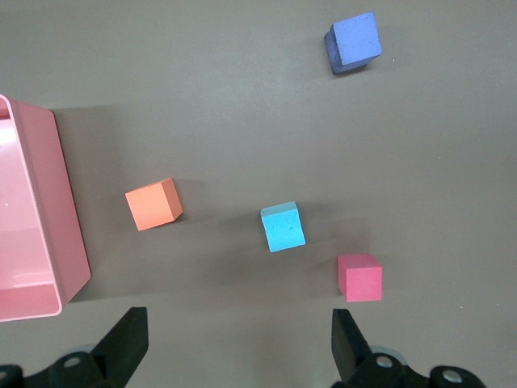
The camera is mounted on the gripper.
Asked to hand over the right-hand one of the two as seen in the picture, which would you give, the block seen at (155, 205) or the sky-blue cube seen at (280, 218)? Answer in JSON.
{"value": "the sky-blue cube"}

Suppose the lens faces north horizontally: is the pink bin seen at (29, 143) more to the east or west of the image centre? Answer in JSON.
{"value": "west"}

Of the two ends of the x-interval covering the block seen at (155, 205) and the sky-blue cube seen at (280, 218), which, left or right, is set by the block seen at (155, 205)? Answer in JSON.
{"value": "left"}

If this photo were cut into a left photo and a right photo, which one, left or right, would the pink bin seen at (29, 143) mostly be missing from? Answer in JSON.
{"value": "right"}

